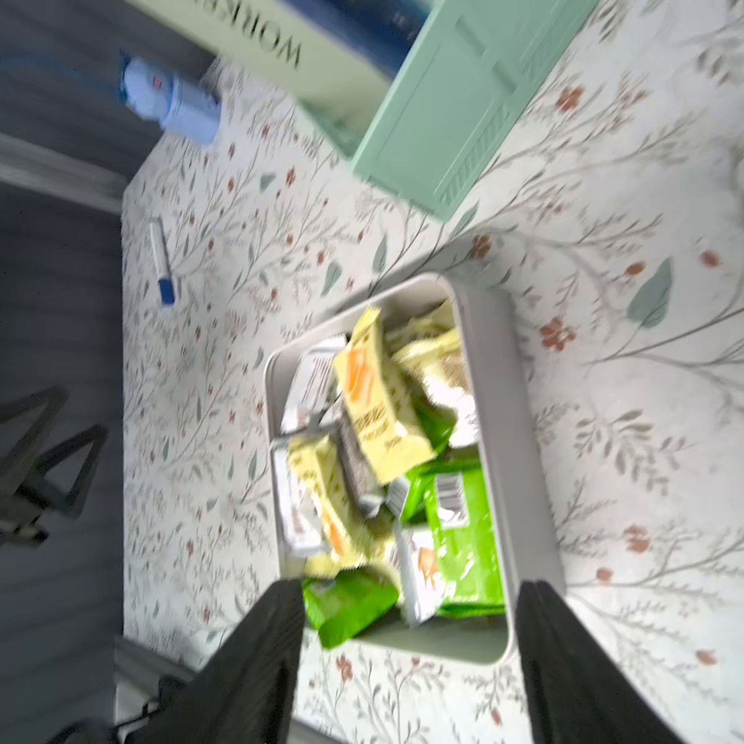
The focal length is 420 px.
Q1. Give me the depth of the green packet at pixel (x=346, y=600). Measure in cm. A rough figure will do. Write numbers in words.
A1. Twenty-six centimetres.

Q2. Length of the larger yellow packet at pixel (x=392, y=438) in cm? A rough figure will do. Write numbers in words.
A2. Eight centimetres.

